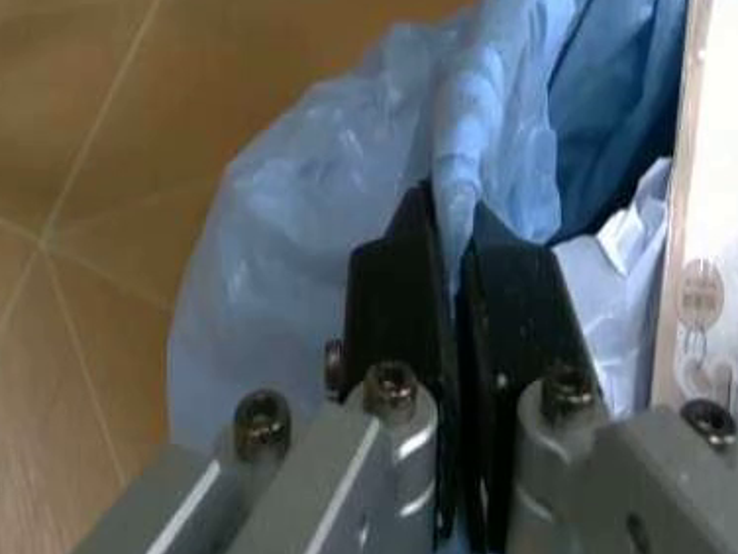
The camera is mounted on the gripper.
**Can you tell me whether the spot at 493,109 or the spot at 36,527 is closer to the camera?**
the spot at 493,109

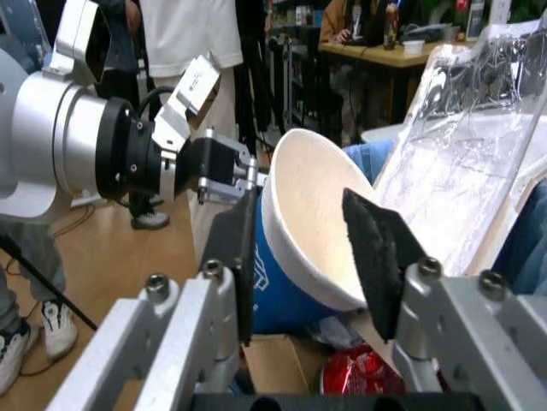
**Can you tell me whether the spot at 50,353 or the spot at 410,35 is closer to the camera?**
the spot at 50,353

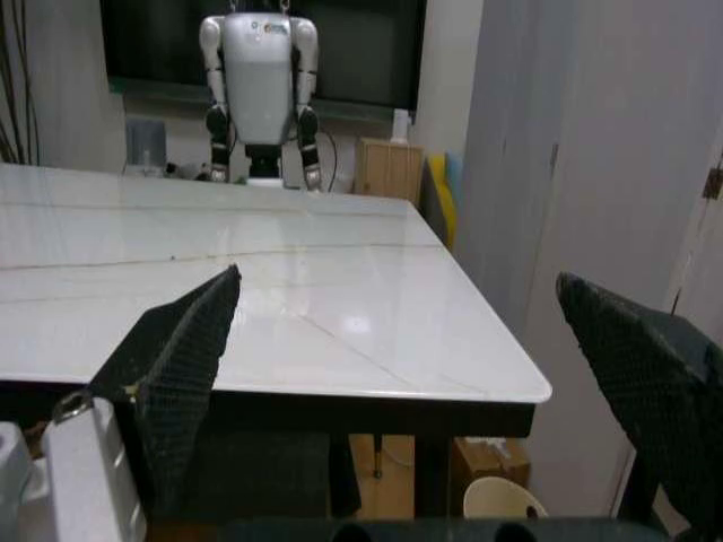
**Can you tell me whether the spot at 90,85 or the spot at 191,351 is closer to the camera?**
the spot at 191,351

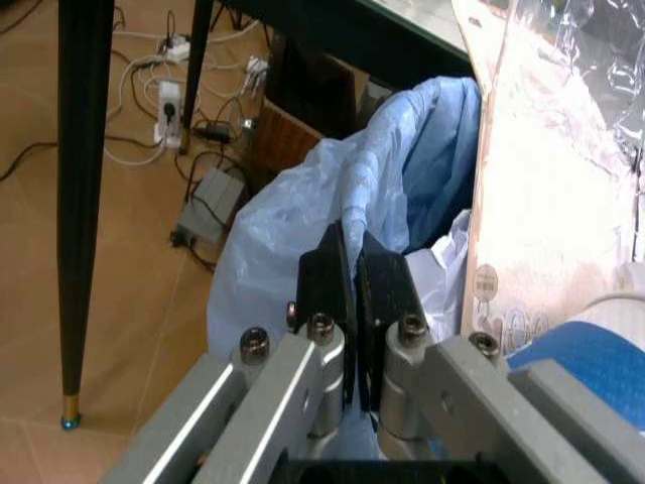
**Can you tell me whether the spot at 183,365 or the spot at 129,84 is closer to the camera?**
the spot at 183,365

